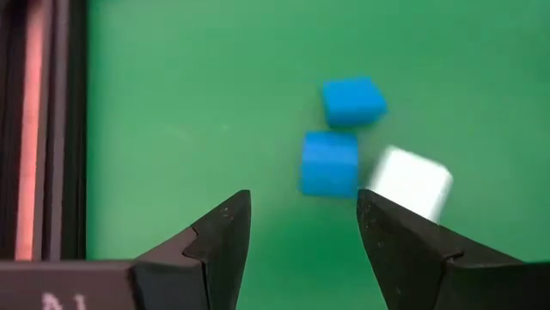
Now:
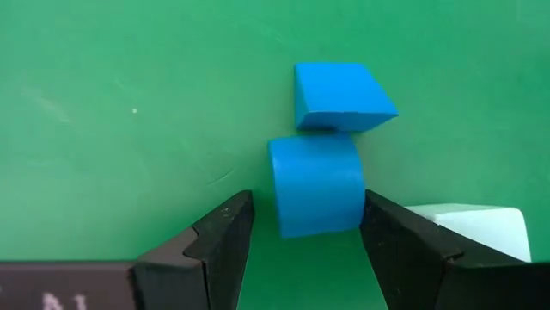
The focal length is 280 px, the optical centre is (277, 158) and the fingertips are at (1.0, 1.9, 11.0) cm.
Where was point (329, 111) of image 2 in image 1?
[339, 110]
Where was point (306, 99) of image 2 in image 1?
[329, 106]
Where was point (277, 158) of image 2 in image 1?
[305, 146]
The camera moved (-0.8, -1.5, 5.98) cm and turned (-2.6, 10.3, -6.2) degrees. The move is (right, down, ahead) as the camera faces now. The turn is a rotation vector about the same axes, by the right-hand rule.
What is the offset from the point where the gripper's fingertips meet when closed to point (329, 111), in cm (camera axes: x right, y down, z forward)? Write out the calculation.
Same point in image 1: (339, 110)
Lens distortion: small
Corrected for the turn = (339, 110) rotated by (2.6, -10.3, 6.2) degrees = (293, 102)
Parallax in x = 293 - 329 = -36 px
Pixels from centre = 293 - 277 = 16 px
Depth = (focal length * move right - pixels from centre * move ahead) / parallax = (280 * (-0.8) - 16 * 5.98) / (-36) = (-224 - 95.68) / (-36) = -319.68 / (-36) = 8.9 cm
Right of the camera = (x - centre x) * depth / focal length = (329 - 277) * 8.9 / 280 = 1.7 cm
Down from the camera = (y - centre y) * depth / focal length = (111 - 158) * 8.9 / 280 = -1.5 cm
From the fingertips = (right, down, depth) - fingertips = (1.7, -1.5, 8.9) - (1.0, 1.9, 11.0) = (0.7, -3.4, -2.1) cm
Would closing now pinch that exact spot? no
